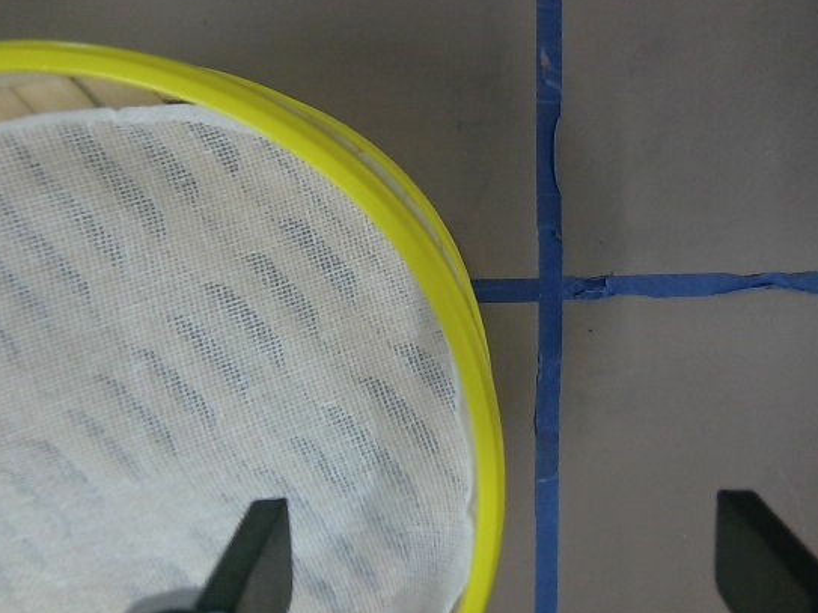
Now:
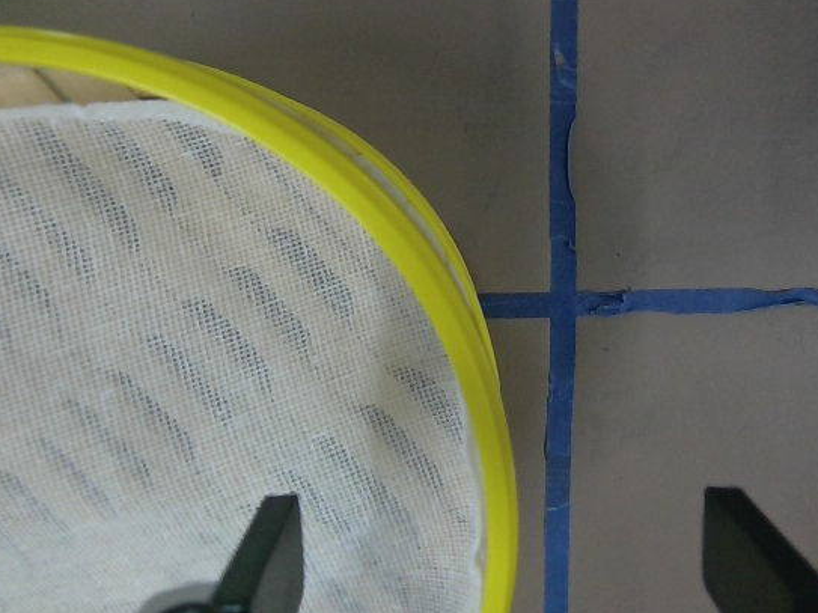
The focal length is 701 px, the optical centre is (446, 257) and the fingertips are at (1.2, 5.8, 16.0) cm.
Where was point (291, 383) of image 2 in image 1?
[302, 356]
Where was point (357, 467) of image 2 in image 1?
[362, 432]
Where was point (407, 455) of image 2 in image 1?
[406, 421]
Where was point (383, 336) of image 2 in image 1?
[384, 315]
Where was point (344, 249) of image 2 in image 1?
[348, 236]
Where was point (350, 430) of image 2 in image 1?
[355, 398]
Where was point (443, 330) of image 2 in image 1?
[439, 309]
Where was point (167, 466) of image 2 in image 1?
[193, 431]
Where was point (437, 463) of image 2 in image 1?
[433, 428]
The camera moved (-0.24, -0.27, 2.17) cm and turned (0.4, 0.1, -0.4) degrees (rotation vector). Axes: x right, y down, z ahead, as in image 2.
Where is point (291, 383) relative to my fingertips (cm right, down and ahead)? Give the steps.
In image 1: (302, 356)
Lens distortion: small
Without the rotation = (302, 356) rotated by (-0.4, -0.1, 0.4) degrees = (300, 360)
Parallax in y = 360 - 383 = -23 px
Pixels from centre = 360 - 257 = 103 px
Depth = (focal length * move down - pixels from centre * move ahead) / parallax = (701 * (-0.27) - 103 * 2.17) / (-23) = (-189.27 - 223.51) / (-23) = -412.78 / (-23) = 17.9 cm
Right of the camera = (x - centre x) * depth / focal length = (291 - 446) * 17.9 / 701 = -4.0 cm
Down from the camera = (y - centre y) * depth / focal length = (383 - 257) * 17.9 / 701 = 3.2 cm
From the fingertips = (right, down, depth) - fingertips = (-4.0, 3.2, 17.9) - (1.2, 5.8, 16.0) = (-5.2, -2.6, 1.9) cm
Between the fingers? no
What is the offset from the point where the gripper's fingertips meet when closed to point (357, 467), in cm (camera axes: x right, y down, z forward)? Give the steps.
In image 1: (362, 432)
Lens distortion: small
Without the rotation = (362, 432) rotated by (-0.4, -0.1, 0.4) degrees = (359, 437)
Parallax in y = 437 - 467 = -30 px
Pixels from centre = 437 - 257 = 180 px
Depth = (focal length * move down - pixels from centre * move ahead) / parallax = (701 * (-0.27) - 180 * 2.17) / (-30) = (-189.27 - 390.6) / (-30) = -579.87 / (-30) = 19.3 cm
Right of the camera = (x - centre x) * depth / focal length = (357 - 446) * 19.3 / 701 = -2.5 cm
Down from the camera = (y - centre y) * depth / focal length = (467 - 257) * 19.3 / 701 = 5.8 cm
From the fingertips = (right, down, depth) - fingertips = (-2.5, 5.8, 19.3) - (1.2, 5.8, 16.0) = (-3.7, 0.0, 3.3) cm
Between the fingers? no
